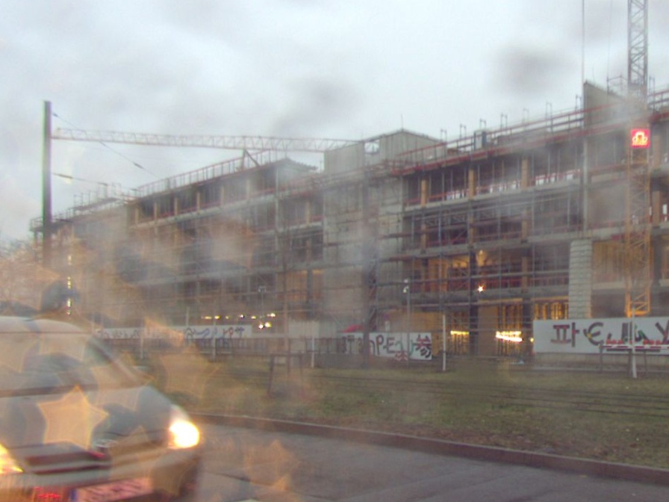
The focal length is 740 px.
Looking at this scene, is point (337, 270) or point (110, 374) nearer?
point (110, 374)

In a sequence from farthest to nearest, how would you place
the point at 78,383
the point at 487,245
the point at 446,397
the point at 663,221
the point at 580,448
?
the point at 487,245, the point at 663,221, the point at 446,397, the point at 580,448, the point at 78,383

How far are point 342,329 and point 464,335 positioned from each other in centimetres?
1696

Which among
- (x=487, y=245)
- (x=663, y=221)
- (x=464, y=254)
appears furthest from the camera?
(x=487, y=245)

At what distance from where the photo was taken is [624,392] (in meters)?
21.2

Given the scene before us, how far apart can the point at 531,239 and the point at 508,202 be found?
3.27 metres

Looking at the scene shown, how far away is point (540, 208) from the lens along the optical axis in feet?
175

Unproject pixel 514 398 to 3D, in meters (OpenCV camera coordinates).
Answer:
(4.79, 3.79, 19.19)

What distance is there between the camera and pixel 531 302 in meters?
54.4

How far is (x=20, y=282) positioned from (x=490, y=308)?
33.0 m

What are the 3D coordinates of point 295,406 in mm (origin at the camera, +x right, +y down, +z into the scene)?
(-806, 3231, 16115)

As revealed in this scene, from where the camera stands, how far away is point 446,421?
12804 millimetres

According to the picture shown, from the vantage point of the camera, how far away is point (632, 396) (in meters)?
19.6

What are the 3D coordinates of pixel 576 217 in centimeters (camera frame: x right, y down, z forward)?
(1699, -239, 5068)

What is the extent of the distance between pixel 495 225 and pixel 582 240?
6829 millimetres

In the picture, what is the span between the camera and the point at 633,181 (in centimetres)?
4759

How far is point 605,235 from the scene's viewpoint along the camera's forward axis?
49.6 metres

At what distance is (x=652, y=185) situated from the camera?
1861 inches

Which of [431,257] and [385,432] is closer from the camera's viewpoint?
[385,432]

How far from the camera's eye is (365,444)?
31.3 feet

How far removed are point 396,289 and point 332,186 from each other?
559 inches

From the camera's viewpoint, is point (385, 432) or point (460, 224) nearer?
point (385, 432)

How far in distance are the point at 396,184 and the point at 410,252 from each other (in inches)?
234
